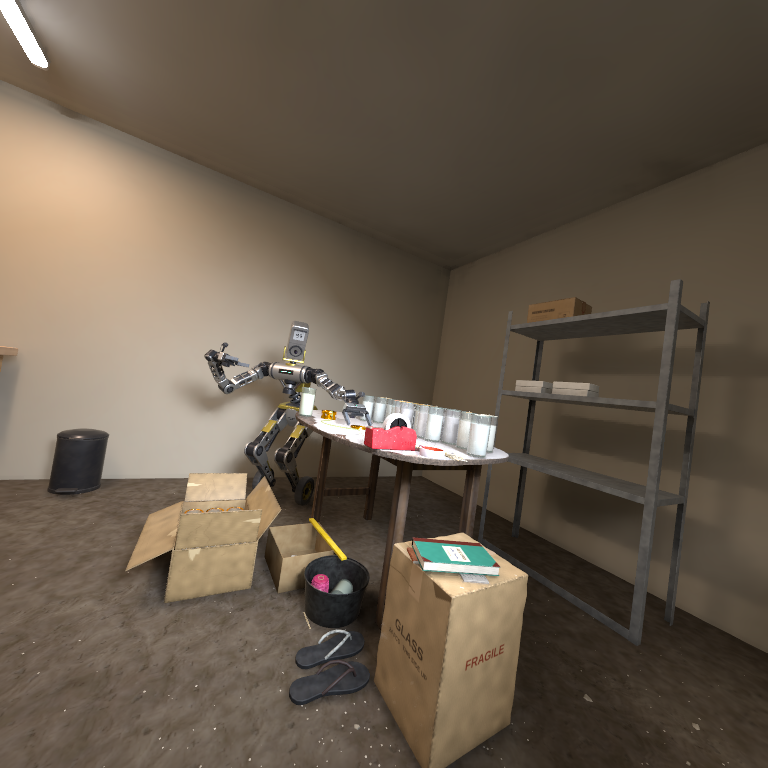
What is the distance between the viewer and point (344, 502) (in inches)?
97.24

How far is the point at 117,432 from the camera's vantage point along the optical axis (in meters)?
2.275

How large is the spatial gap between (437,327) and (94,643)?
11.365ft

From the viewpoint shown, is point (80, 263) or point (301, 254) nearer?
point (80, 263)

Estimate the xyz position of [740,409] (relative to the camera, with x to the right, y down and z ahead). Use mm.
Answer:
(1808, 129, 1563)

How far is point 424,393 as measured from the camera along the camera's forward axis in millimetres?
3635

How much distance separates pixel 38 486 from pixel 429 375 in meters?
3.318

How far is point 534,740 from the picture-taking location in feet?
2.866

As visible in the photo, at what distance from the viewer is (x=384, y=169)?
7.253 ft

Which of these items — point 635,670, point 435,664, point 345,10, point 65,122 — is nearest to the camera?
point 435,664

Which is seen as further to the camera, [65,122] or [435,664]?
[65,122]

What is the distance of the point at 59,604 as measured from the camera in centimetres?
110.0

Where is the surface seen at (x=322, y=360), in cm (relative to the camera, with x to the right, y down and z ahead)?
(-60.1, -23.0, 301.1)

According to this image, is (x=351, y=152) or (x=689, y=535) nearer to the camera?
(x=689, y=535)

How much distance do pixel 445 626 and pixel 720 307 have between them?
2166mm

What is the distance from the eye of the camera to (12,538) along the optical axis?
142.6 centimetres

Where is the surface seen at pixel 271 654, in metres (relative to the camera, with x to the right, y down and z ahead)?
(-0.374, 0.899, 1.024)

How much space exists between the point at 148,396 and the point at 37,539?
44.20 inches

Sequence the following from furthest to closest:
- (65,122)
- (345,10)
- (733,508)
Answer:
1. (65,122)
2. (733,508)
3. (345,10)

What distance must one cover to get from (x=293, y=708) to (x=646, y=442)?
2178 mm

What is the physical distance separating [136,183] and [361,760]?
3.339 meters

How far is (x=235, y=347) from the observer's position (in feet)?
8.636

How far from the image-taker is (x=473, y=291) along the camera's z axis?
10.997ft
